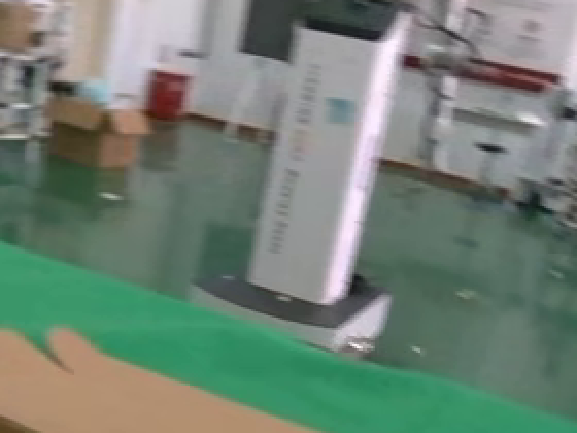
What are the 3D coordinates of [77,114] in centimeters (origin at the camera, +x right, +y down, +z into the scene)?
(-142.6, -68.1, 554.9)

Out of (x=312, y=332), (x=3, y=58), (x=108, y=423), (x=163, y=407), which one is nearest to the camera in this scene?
(x=108, y=423)

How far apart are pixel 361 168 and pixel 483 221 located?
3.657 m

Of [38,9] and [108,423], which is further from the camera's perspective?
[38,9]

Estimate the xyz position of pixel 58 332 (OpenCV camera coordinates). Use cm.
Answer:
(-19.0, 9.7, 66.3)

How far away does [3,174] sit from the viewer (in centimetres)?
479.7

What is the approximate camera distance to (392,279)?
4160 mm

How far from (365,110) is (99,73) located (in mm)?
4671

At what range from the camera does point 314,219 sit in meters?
2.570

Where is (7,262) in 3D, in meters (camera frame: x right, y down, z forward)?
(-0.297, 0.050, 0.852)

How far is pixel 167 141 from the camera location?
6.646 meters

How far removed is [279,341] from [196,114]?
262.87 inches

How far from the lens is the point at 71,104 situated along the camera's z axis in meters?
5.550

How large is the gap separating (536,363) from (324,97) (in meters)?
1.583

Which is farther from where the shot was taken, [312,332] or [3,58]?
[3,58]

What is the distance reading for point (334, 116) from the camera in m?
2.496

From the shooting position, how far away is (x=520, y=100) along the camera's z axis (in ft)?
21.095

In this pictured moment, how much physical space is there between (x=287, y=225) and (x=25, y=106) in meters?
3.538

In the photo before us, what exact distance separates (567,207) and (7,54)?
410.3cm

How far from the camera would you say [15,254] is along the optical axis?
88.6 centimetres

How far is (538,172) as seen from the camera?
20.611ft

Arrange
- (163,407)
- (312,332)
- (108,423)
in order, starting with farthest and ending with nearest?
(312,332)
(163,407)
(108,423)
